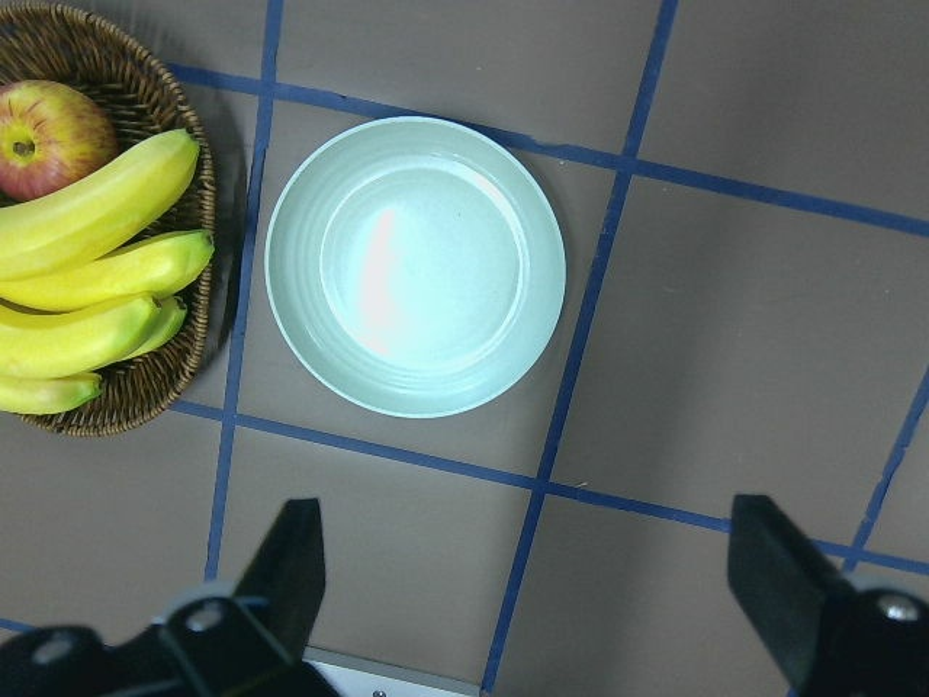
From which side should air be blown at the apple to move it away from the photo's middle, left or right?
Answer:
Right
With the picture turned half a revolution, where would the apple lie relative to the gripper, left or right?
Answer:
Right
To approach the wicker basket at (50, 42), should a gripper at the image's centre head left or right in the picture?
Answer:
Left
